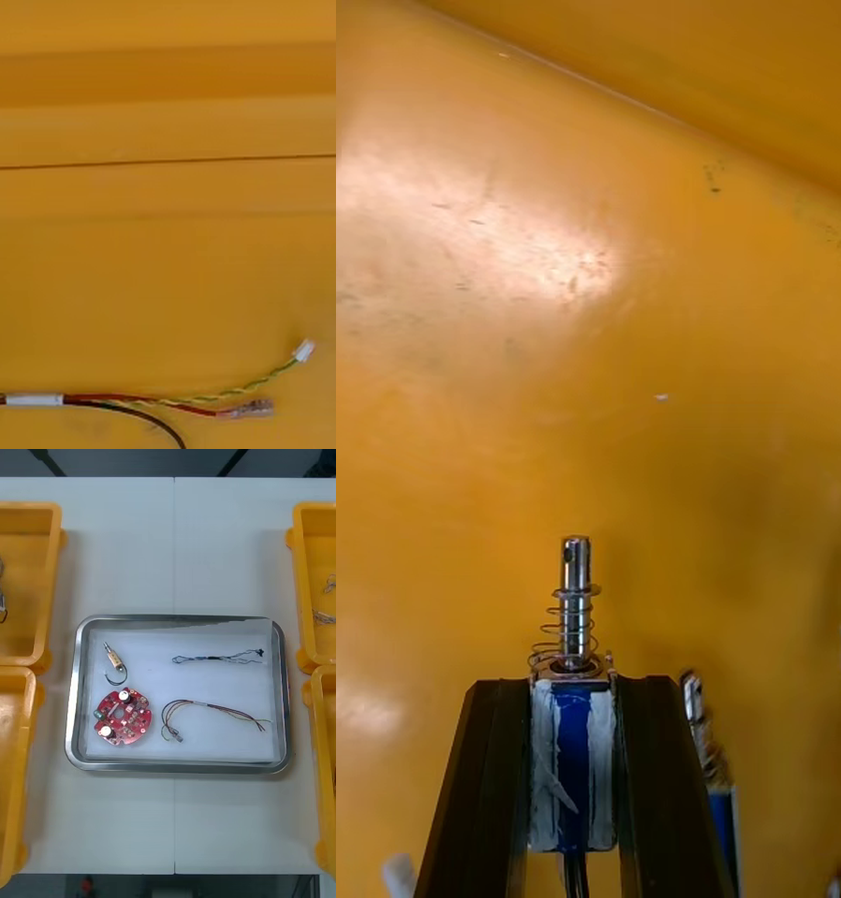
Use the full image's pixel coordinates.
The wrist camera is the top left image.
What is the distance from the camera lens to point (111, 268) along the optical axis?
24.2 cm

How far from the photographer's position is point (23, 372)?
0.837ft

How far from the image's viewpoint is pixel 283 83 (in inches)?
6.91

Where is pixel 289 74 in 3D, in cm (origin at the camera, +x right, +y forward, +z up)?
(3.3, 18.4, 4.1)

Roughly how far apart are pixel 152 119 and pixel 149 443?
16.2 centimetres

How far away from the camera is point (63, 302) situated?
24.6 centimetres

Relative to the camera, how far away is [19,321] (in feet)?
0.81

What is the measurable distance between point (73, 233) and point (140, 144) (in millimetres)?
84

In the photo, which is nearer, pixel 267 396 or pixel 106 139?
pixel 106 139

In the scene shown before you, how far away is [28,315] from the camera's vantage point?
247 millimetres

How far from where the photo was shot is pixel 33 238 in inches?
9.28

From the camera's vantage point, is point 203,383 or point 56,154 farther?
point 203,383

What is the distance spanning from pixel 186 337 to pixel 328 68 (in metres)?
0.12

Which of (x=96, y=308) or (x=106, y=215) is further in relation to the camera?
(x=96, y=308)

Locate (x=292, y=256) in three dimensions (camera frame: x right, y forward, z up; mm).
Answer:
(45, 246, -12)

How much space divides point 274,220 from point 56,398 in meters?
0.11

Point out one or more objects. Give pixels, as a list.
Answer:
- red-and-yellow cable (46, 402)

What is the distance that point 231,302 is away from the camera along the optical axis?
0.25m
